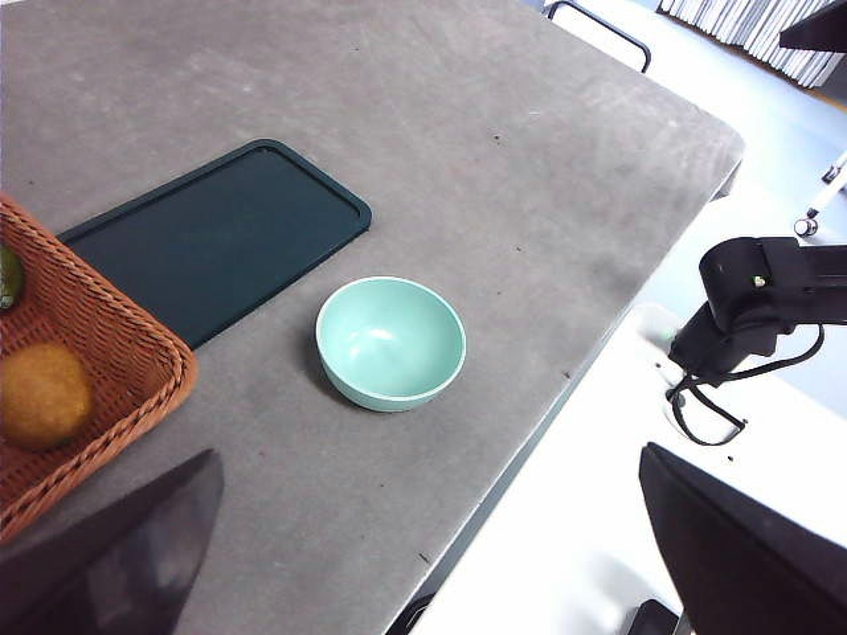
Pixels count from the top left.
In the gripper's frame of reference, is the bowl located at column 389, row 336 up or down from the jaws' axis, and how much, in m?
The gripper should go 0.13m down.
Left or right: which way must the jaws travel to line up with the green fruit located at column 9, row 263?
For the green fruit located at column 9, row 263, it's left.
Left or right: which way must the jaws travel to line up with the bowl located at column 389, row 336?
For the bowl located at column 389, row 336, it's left.
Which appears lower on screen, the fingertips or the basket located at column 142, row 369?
In the image, the fingertips appear lower than the basket located at column 142, row 369.
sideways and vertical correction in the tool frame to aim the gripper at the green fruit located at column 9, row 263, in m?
Go 0.31m to the left and 0.05m down.
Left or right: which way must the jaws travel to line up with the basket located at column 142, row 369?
For the basket located at column 142, row 369, it's left.
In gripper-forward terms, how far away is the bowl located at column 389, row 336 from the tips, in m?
Approx. 0.38m.
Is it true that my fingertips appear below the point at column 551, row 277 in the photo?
Yes.
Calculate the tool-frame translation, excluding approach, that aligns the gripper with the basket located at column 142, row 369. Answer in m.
It's 0.21m to the left and 0.11m down.
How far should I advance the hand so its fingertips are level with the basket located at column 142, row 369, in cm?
Close to 29cm.
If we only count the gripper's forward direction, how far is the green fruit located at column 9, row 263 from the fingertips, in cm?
Roughly 32cm.
